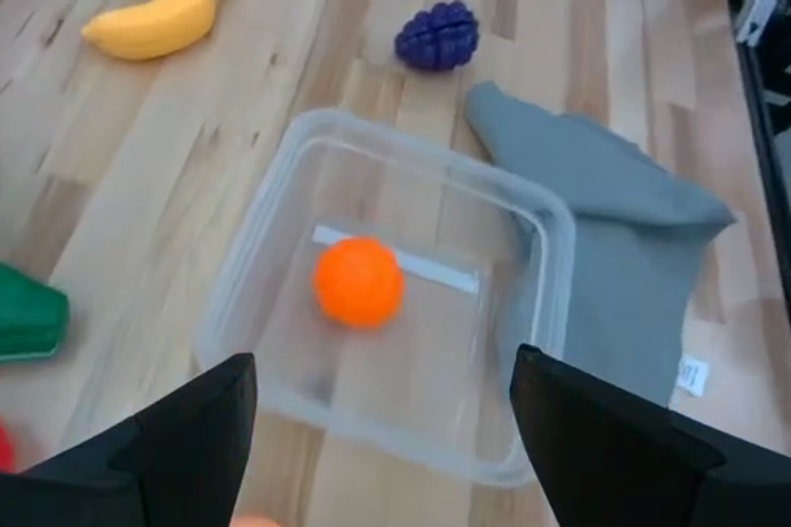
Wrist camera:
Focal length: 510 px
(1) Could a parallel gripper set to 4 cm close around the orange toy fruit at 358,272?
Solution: no
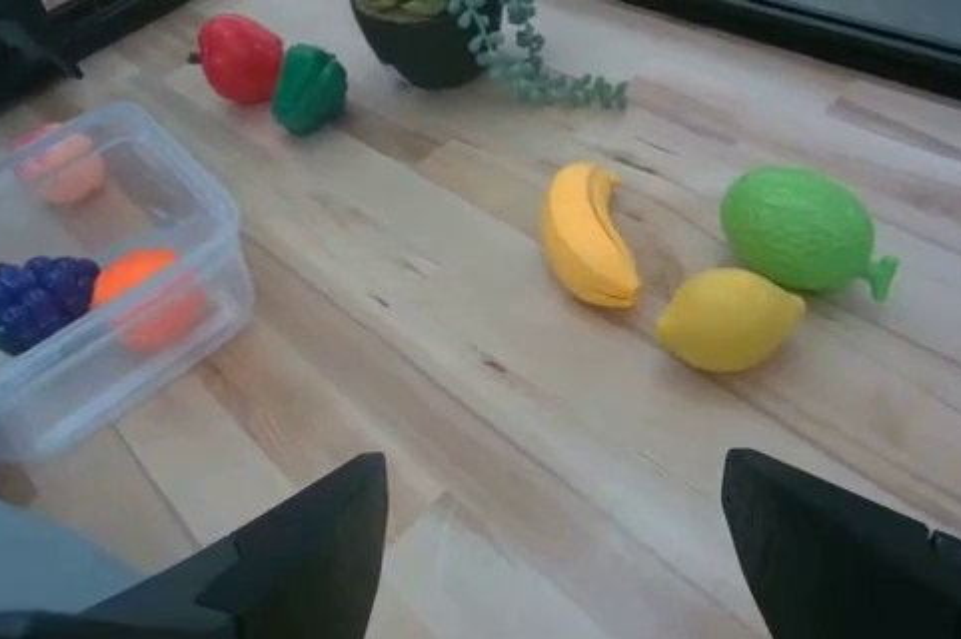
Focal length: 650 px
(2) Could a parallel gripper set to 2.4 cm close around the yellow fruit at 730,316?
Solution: no
